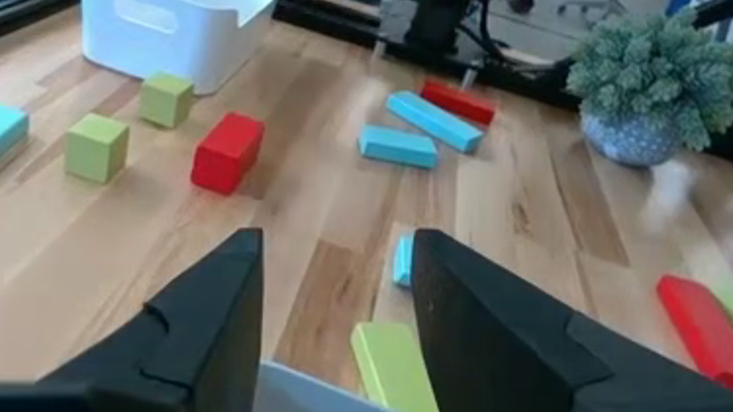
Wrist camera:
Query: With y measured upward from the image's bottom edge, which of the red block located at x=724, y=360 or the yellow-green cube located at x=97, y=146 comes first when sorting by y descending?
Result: the yellow-green cube
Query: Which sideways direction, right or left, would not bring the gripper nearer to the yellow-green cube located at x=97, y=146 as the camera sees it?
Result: right
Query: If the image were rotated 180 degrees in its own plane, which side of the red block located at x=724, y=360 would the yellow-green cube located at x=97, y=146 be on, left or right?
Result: right
